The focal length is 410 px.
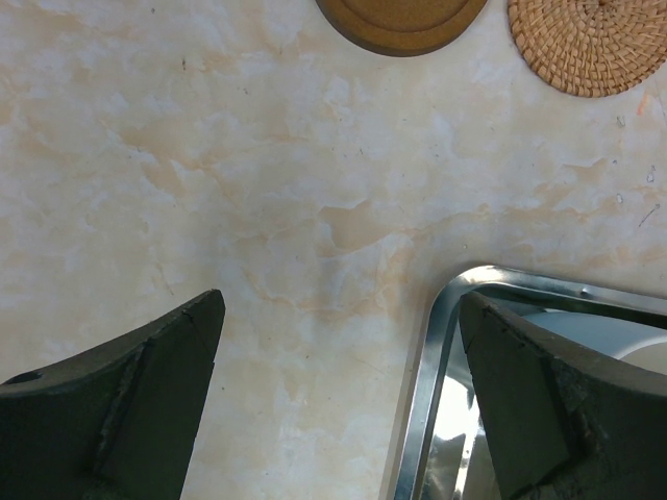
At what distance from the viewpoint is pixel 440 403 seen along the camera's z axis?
244 mm

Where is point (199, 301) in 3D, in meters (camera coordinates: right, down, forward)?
(-0.045, 0.016, 0.131)

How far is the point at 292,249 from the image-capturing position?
23.9 centimetres

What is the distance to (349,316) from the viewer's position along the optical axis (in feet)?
0.793

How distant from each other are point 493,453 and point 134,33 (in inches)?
10.55

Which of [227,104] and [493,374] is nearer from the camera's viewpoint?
[493,374]

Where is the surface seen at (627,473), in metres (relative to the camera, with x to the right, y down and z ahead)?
(0.047, 0.036, 0.065)

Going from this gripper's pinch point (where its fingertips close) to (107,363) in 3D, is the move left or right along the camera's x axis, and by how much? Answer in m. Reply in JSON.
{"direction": "left", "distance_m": 0.049}

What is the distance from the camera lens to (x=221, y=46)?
0.232 m

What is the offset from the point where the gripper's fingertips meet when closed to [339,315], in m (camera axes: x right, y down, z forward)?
(-0.001, 0.019, 0.092)

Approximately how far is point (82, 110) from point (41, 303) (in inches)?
4.45

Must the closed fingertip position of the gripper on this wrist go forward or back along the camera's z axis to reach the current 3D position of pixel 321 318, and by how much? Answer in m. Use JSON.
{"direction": "forward", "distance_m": 0.092}

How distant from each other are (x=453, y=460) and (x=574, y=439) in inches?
7.71

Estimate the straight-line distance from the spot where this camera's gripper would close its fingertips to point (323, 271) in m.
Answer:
0.092

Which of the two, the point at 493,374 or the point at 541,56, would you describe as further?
the point at 541,56

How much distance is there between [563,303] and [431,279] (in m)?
0.080

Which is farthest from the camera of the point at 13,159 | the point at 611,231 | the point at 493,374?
the point at 611,231

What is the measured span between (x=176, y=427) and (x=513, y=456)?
89mm

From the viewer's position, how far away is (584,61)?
0.786ft

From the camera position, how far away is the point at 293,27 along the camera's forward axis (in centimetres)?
23.4

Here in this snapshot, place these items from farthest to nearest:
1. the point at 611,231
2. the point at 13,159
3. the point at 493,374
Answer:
the point at 611,231 → the point at 13,159 → the point at 493,374

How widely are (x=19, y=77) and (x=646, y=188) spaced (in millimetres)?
376

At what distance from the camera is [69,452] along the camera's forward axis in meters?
0.067

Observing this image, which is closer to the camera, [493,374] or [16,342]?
[493,374]

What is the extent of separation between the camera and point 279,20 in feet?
0.766

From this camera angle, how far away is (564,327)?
186 mm

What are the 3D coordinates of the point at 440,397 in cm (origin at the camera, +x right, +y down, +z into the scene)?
(6.1, 8.8, 24.3)
